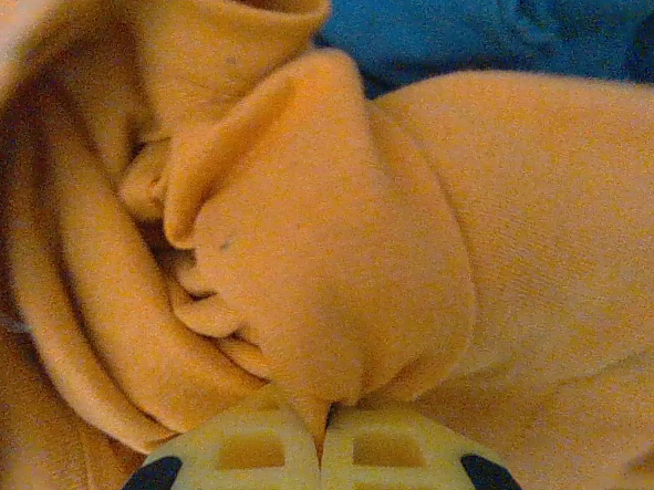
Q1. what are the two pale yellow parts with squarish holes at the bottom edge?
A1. the gripper's fingers

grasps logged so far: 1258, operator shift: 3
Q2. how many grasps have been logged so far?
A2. 1258 grasps

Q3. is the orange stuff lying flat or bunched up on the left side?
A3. It's bunched up into folds on the left side.

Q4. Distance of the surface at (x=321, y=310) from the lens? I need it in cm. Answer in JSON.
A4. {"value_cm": 7.1}

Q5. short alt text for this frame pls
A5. Wrist view of orange and blue fabric

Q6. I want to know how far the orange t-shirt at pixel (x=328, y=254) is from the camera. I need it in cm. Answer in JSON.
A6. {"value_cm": 7.0}

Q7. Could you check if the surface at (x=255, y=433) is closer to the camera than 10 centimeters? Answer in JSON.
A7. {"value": true}

